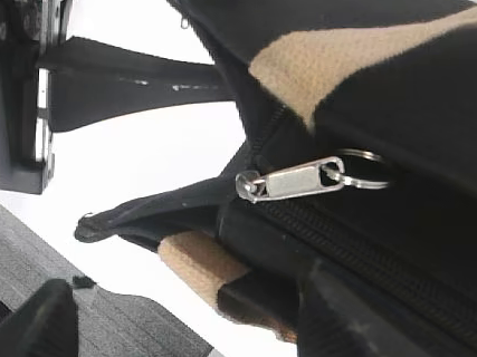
What's the left-right separation from the fingertips to the zipper at <371, 263>? A rough figure will do.
The lateral offset of the zipper at <371, 263> from the gripper fingertips is 53 millimetres right.
How far is it, along the gripper's heading, from the fingertips to the zipper at <371, 263>? A rough figure will do.
Along where the gripper points, the separation between its tips and the zipper at <371, 263> is 34 millimetres.
